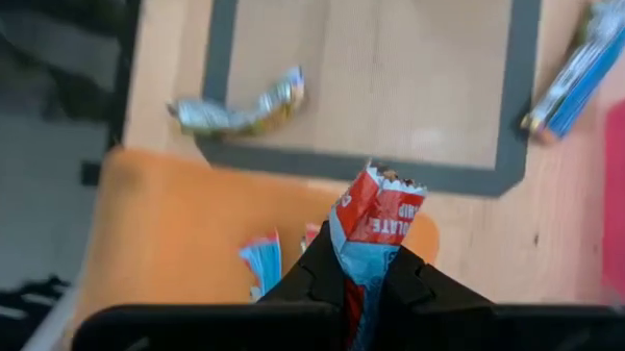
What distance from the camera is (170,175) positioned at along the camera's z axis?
0.319 m

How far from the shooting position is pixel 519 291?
0.278m

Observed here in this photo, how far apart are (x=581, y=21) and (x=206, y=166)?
1.142ft

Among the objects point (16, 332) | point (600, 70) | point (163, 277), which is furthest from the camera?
point (16, 332)

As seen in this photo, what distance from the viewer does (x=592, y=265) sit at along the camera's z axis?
10.69 inches

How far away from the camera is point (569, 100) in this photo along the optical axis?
26.0 centimetres

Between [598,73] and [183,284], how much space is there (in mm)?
391

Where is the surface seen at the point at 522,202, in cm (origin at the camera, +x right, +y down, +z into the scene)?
(17.7, 2.3, 28.0)

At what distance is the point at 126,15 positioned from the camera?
0.331m

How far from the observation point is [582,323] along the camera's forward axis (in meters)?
0.034

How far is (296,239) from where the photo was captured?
30.3cm

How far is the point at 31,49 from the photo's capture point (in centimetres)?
34.7

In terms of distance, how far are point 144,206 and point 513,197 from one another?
0.327m

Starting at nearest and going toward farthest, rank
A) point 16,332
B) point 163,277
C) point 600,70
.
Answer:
point 600,70 < point 163,277 < point 16,332

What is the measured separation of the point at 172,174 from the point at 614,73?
1.291 feet

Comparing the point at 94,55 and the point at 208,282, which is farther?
the point at 94,55

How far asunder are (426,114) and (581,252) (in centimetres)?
17.1

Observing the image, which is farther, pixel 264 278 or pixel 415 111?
pixel 415 111

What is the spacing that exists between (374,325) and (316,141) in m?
0.235

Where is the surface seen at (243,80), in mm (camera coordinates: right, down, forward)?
(-64, -88, 314)

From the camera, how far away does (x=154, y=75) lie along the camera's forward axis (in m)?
0.325

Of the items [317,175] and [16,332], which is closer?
[317,175]

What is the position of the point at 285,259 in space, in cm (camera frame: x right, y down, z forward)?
(-2.4, 7.5, 30.1)
